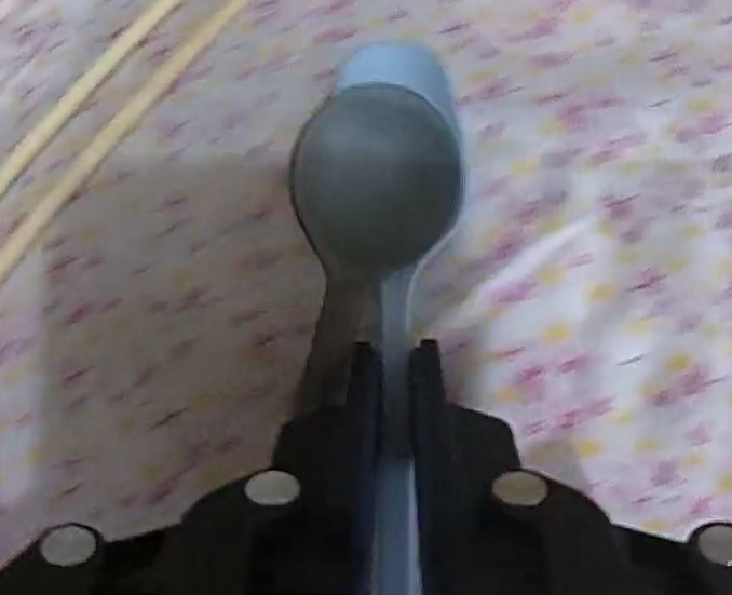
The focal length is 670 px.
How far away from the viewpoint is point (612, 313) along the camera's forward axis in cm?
13.4

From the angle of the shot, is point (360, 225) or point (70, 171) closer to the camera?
point (360, 225)

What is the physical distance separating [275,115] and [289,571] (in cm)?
11.6

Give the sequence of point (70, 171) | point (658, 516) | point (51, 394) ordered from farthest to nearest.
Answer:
1. point (70, 171)
2. point (51, 394)
3. point (658, 516)

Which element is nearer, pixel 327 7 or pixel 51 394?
pixel 51 394

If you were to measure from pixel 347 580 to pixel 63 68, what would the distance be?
16.6 centimetres

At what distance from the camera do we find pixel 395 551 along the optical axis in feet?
0.384

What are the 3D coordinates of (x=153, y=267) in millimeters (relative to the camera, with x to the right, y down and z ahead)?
(-49, -6, 148)

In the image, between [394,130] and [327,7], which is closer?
[394,130]

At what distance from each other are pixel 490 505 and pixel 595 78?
117 millimetres

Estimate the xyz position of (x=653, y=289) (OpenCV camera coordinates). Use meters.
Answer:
(0.062, 0.000, 0.134)

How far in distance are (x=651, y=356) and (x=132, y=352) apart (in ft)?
0.365

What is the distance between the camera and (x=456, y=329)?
0.136m

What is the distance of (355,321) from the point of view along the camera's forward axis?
0.448 ft

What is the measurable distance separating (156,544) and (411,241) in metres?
0.079

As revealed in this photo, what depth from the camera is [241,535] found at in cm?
7.5

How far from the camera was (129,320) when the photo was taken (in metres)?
0.145

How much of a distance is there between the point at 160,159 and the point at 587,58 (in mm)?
113

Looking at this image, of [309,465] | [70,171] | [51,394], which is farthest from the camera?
[70,171]

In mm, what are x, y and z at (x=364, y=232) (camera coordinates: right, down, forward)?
(0, -13, 136)

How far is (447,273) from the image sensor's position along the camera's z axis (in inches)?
5.54

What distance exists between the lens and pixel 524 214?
14.3cm

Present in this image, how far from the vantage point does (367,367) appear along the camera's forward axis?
0.371 feet
